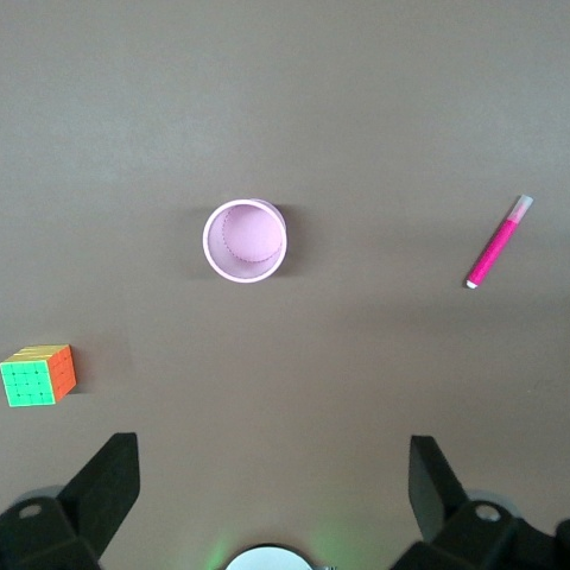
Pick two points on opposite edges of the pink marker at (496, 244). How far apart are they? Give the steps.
Real size ≈ 13.8 cm
Edges: (469, 287), (528, 196)
Size in the image = √((528 - 469)² + (287 - 196)²) = 108 px
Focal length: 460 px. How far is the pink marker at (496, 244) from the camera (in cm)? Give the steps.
Depth = focal length · real size / size in the image = 460 · 13.8 / 108 = 58.8 cm
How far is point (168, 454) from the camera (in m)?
0.661
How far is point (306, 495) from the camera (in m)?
0.680
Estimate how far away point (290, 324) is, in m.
0.619
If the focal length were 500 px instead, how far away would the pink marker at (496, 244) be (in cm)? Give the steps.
Depth = focal length · real size / size in the image = 500 · 13.8 / 108 = 63.9 cm
